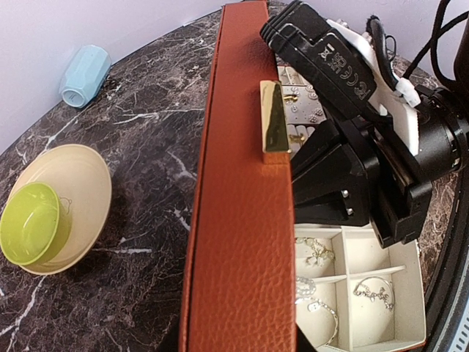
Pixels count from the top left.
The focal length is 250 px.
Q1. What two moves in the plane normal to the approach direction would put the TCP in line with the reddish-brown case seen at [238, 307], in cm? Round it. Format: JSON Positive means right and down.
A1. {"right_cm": 0, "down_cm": -4}

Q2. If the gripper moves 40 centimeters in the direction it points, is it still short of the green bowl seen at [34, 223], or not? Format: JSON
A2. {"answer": false}

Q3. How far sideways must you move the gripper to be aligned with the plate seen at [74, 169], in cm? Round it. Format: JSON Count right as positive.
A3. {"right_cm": -24}

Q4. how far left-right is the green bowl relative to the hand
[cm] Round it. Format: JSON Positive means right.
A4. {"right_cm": -28}

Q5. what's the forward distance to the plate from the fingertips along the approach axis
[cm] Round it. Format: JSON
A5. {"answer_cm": 24}

